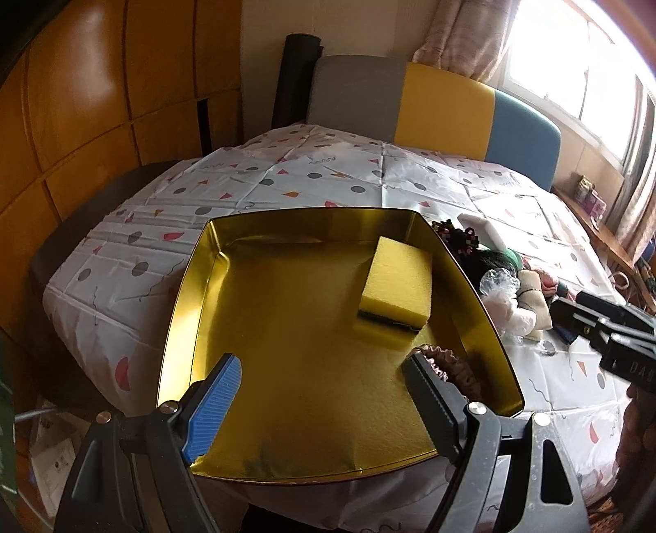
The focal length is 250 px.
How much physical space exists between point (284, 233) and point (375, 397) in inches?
8.74

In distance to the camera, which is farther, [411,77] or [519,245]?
[411,77]

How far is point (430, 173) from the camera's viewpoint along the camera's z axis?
1.821 ft

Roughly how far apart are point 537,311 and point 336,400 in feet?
0.910

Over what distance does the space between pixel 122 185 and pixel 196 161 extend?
0.806 ft

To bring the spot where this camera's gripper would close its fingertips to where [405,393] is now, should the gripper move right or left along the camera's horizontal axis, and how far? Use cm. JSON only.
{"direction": "right", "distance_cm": 7.3}

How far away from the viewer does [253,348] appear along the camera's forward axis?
224mm

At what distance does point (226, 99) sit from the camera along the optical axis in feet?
3.171

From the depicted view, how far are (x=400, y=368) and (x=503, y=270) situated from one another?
0.562 feet

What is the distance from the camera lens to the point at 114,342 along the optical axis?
0.209 metres

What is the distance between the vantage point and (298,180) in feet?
1.522

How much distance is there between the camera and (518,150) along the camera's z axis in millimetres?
670

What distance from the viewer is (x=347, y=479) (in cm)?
11.1

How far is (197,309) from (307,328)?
11.7 centimetres

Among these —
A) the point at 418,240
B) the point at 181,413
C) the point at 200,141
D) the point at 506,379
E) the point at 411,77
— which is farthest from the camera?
the point at 200,141

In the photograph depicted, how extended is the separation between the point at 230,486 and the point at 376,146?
788mm

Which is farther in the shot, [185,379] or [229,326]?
[229,326]

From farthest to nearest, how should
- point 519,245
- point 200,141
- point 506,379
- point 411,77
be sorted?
point 200,141 → point 411,77 → point 519,245 → point 506,379

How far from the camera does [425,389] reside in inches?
3.48

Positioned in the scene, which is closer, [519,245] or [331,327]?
[331,327]

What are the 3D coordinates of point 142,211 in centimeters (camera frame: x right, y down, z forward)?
(-36.0, -14.9, 39.3)

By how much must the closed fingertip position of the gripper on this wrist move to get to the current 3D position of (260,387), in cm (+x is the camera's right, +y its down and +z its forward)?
(-5.2, 5.1, 6.8)

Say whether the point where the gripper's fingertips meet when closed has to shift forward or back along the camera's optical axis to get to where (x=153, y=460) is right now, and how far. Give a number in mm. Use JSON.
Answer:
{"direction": "back", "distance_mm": 86}

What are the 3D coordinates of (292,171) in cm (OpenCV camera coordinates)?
(-6.3, -24.1, 49.1)

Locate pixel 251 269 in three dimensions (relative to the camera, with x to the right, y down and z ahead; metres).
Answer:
(-0.084, -0.020, 0.293)

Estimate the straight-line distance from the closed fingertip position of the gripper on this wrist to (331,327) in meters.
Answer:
0.114

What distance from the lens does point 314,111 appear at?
2.823 feet
